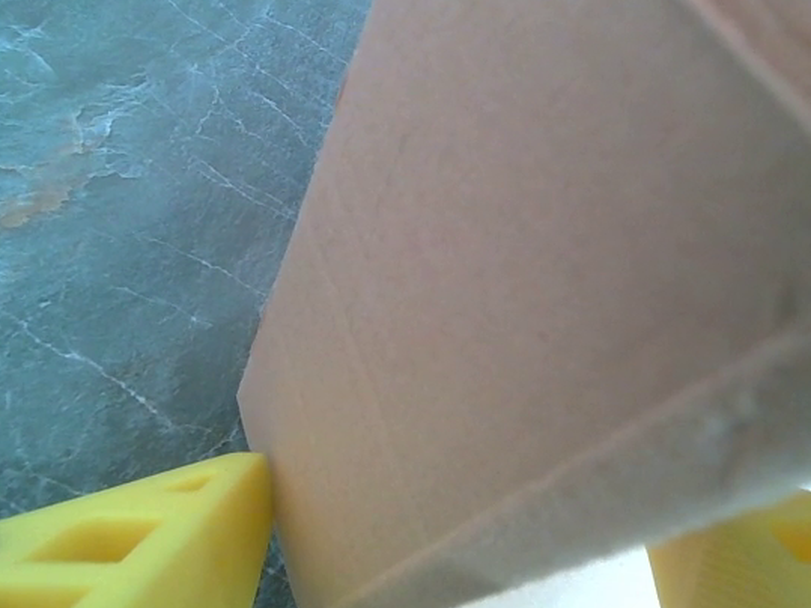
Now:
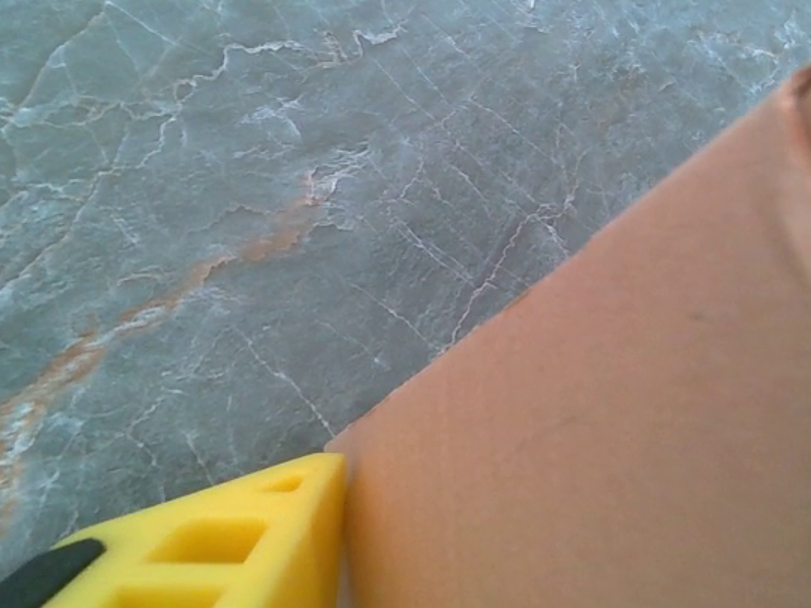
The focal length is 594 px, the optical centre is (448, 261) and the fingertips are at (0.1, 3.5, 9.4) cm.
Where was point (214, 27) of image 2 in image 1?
out of view
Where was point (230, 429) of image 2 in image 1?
[16, 430]
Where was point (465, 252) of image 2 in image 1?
[282, 186]
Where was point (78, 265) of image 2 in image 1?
out of view
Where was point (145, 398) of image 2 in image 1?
out of view
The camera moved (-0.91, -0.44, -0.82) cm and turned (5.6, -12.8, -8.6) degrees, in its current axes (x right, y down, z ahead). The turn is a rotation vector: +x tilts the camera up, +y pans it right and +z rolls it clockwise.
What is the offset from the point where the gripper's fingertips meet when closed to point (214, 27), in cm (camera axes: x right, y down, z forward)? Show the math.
Match in image 1: out of view, so can't triangulate
Depth by eye ~ 13.9 cm
Right of the camera = (x - centre x) * depth / focal length = (214 - 448) * 13.9 / 594 = -5.5 cm
Down from the camera = (y - centre y) * depth / focal length = (27 - 261) * 13.9 / 594 = -5.5 cm
From the fingertips = (right, down, depth) - fingertips = (-5.5, -5.5, 13.9) - (0.1, 3.5, 9.4) = (-5.6, -9.0, 4.5) cm
If I closed now, would that point be between the fingertips? no
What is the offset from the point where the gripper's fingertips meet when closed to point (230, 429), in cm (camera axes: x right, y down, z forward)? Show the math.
Match in image 1: (16, 430)
Lens distortion: small
Corrected for the turn = (16, 430) rotated by (-5.6, 12.8, 8.6) degrees = (163, 417)
Shift in x = 163 - 230 = -67 px
Pixels from centre = 163 - 448 = -285 px
Depth = (focal length * move right - pixels from centre * move ahead) / shift = (594 * (-0.91) - (-285) * (-0.82)) / (-67) = (-540.54 - 233.7) / (-67) = -774.24 / (-67) = 11.6 cm
Right of the camera = (x - centre x) * depth / focal length = (230 - 448) * 11.6 / 594 = -4.3 cm
Down from the camera = (y - centre y) * depth / focal length = (429 - 261) * 11.6 / 594 = 3.3 cm
From the fingertips = (right, down, depth) - fingertips = (-4.3, 3.3, 11.6) - (0.1, 3.5, 9.4) = (-4.4, -0.2, 2.2) cm
If I closed now, would that point be between the fingertips? no
